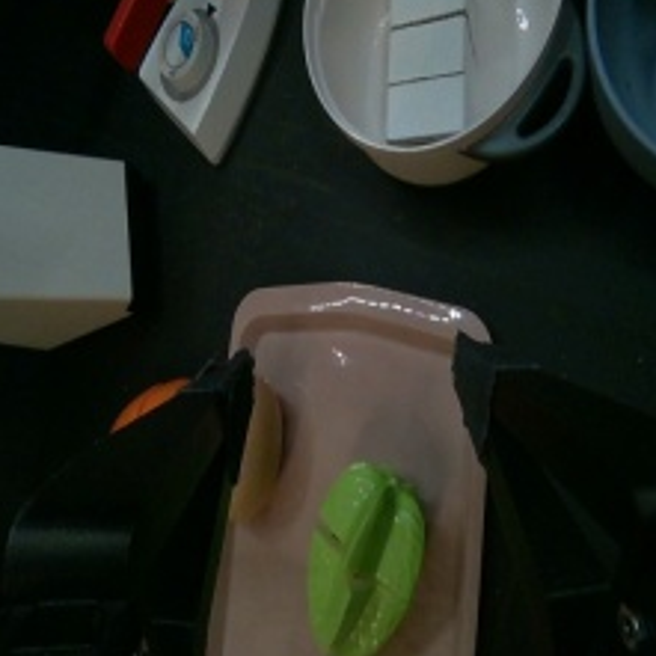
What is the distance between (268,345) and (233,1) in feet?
0.509

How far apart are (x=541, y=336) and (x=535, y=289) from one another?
16 millimetres

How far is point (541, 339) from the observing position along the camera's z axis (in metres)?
0.203

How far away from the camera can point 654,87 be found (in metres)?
0.185

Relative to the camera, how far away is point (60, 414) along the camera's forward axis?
33.5 cm

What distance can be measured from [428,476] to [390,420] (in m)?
0.027

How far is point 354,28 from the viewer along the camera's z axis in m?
0.237

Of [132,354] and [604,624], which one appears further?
[132,354]

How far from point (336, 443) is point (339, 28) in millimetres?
160

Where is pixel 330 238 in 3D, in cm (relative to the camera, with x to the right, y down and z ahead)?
(0.2, -3.7, 25.4)

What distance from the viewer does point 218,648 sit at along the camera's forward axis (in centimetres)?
25.8

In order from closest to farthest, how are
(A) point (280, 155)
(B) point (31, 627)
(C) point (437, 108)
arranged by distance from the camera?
(B) point (31, 627) → (C) point (437, 108) → (A) point (280, 155)

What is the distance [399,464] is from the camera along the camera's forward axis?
0.230m

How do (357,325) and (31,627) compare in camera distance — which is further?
(357,325)

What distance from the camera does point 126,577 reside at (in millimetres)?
70

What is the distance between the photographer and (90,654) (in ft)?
0.220

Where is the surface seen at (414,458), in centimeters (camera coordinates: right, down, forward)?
(4.2, 4.7, 22.7)

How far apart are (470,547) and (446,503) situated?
0.68 inches

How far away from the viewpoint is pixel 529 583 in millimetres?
106

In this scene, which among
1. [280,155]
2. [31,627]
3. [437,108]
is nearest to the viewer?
[31,627]

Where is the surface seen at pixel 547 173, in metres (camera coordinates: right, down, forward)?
(0.100, -0.053, 0.210)

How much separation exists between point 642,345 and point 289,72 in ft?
0.706
